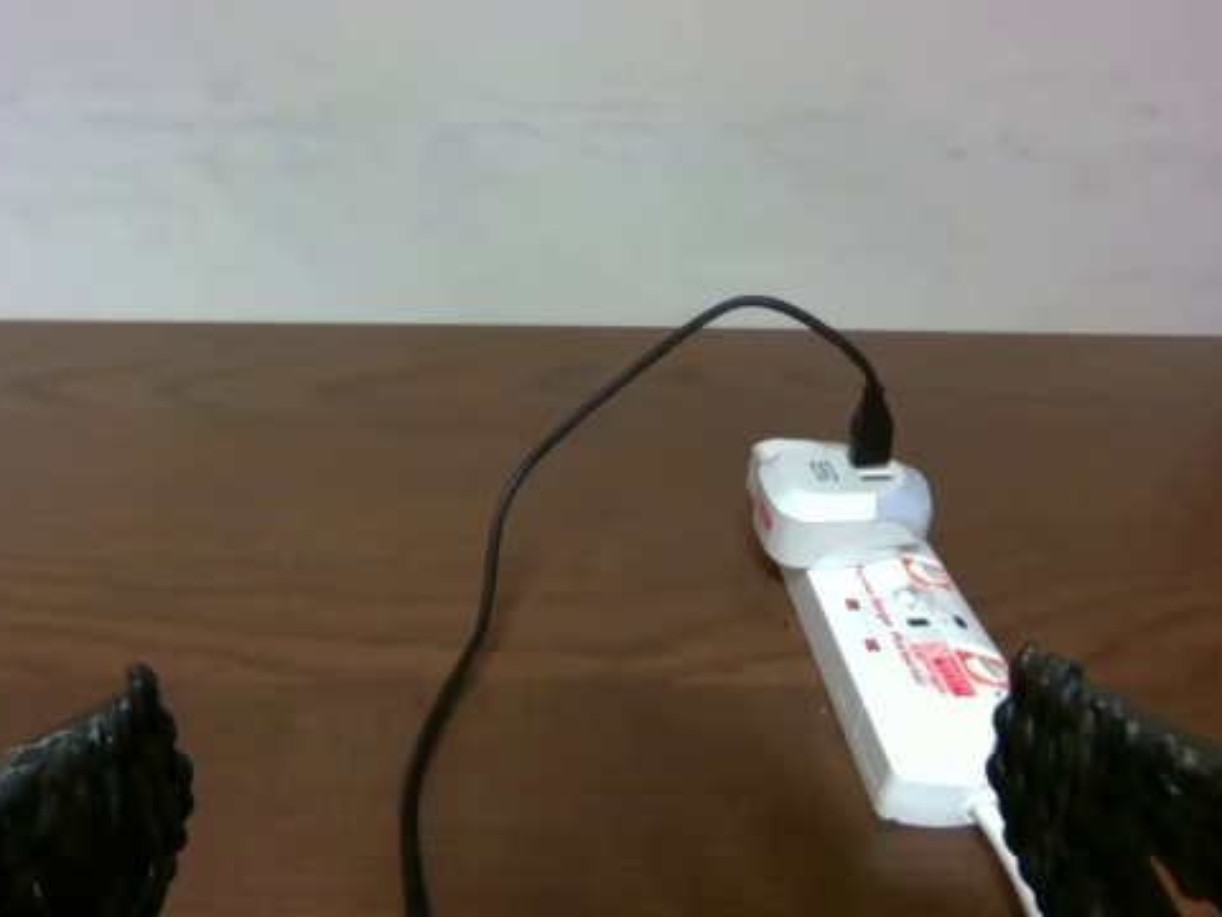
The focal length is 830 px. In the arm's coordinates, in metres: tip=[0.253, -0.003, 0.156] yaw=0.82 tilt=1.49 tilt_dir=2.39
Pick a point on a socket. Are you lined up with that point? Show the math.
Socket: pixel (915, 676)
Spot straight below the gripper: below the image
Error right in the image ≈ 0.124 m
Error up in the image ≈ 0.154 m
Image right, in the arm's axes = (cos(yaw), sin(yaw)) = (cos(0.82), sin(0.82)) = (0.682, 0.731)
Image up, in the arm's axes = (-sin(yaw), cos(yaw)) = (-0.731, 0.682)
Move = error right * image right + error up * image up = 0.124 * (0.682, 0.731) + 0.154 * (-0.731, 0.682) = (-0.028, 0.196) m
Goal = tip + move = (0.253, -0.003) + (-0.028, 0.196) = (0.225, 0.193) m
Length of the move = sqrt((-0.028)^2 + 0.196^2) = 0.198 m
Lined up (within 0.02 m)? 0.198 >= 0.02, so no
